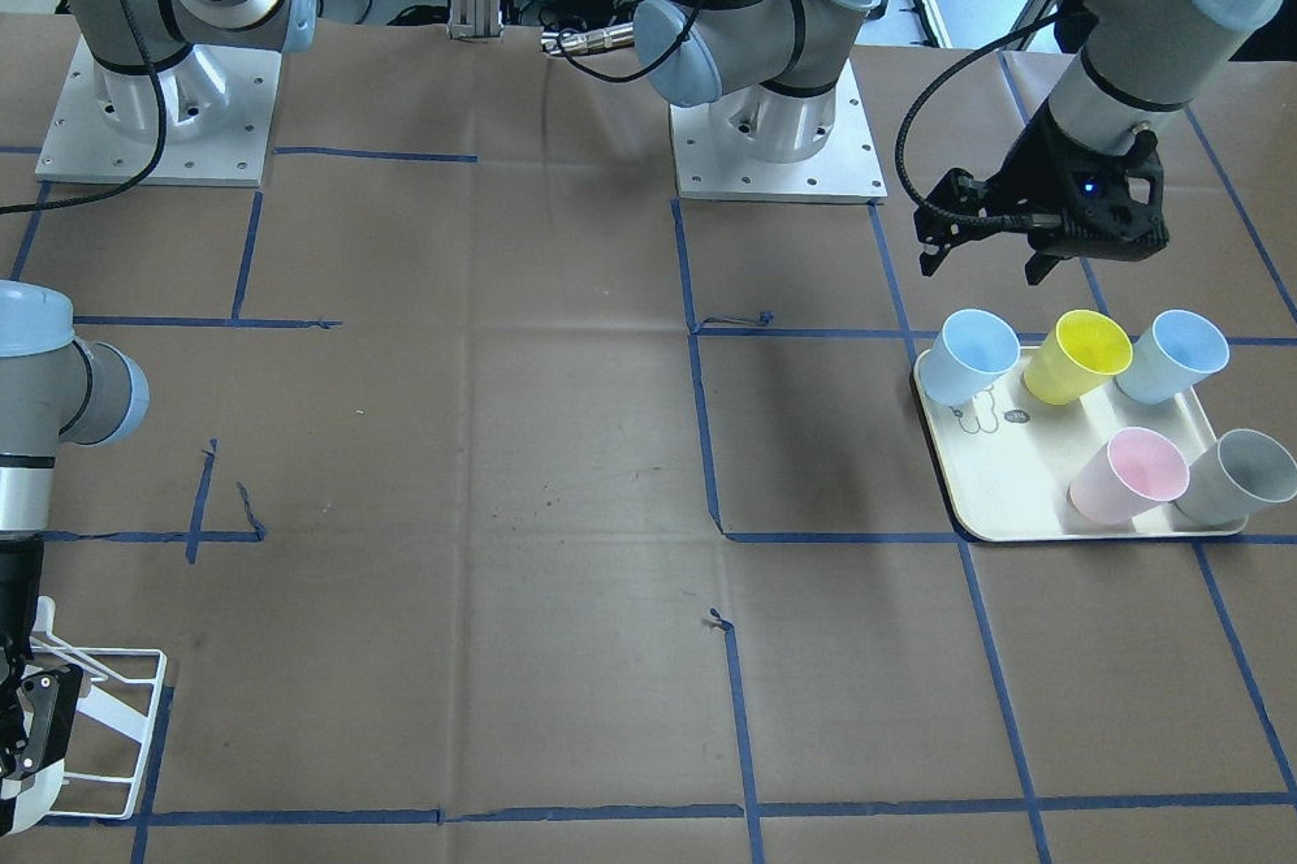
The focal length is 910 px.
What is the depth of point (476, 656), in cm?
79.8
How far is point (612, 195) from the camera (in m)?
1.078
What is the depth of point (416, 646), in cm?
80.0
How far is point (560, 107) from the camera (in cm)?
113.5
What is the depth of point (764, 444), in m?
0.918
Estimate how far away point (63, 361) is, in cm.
56.6
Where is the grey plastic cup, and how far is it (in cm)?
(1241, 474), 87.8 cm
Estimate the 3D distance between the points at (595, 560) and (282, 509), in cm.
29.9
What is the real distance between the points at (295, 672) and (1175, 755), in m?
0.762
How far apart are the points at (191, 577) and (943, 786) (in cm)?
68.0
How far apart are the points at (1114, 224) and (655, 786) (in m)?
0.540
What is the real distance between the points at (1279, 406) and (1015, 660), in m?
0.461
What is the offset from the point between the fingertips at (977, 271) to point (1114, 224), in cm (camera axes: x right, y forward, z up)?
0.2, -18.0, 0.5
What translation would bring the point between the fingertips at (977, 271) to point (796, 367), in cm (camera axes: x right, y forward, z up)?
-9.8, 19.5, -7.4
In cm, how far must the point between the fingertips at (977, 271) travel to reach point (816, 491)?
25.6
